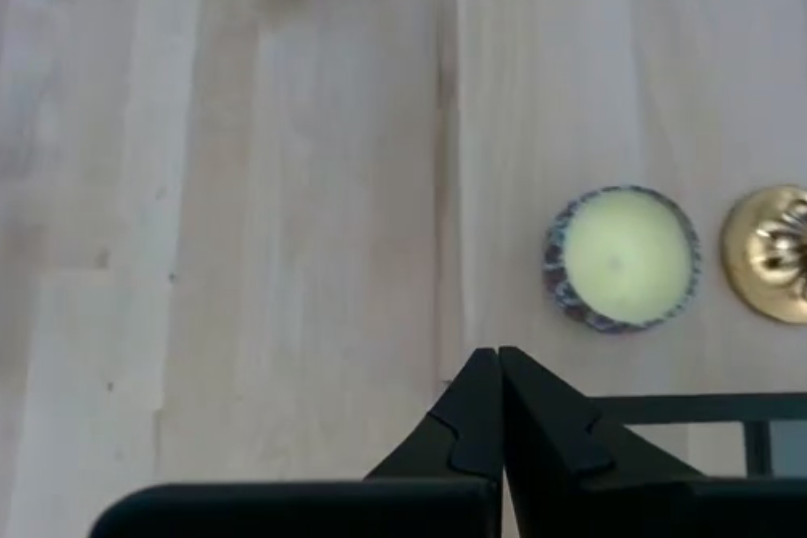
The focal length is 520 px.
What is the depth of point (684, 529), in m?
0.037
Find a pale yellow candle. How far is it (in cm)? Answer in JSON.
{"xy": [622, 260], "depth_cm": 21.0}
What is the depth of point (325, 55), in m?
0.405
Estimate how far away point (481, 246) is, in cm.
24.2
